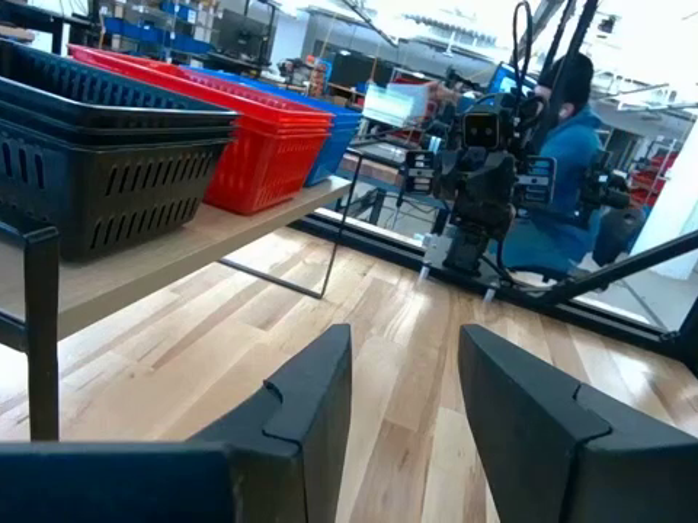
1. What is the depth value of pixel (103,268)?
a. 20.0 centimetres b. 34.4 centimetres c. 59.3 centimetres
a.
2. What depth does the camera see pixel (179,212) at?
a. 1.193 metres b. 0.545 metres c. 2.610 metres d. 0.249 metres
d.
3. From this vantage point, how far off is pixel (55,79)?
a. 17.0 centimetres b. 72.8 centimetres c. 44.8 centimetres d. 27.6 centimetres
d.
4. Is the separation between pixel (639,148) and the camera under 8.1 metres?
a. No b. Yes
b.
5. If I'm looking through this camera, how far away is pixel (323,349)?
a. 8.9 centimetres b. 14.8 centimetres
a.
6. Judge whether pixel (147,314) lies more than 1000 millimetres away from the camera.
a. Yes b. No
b.
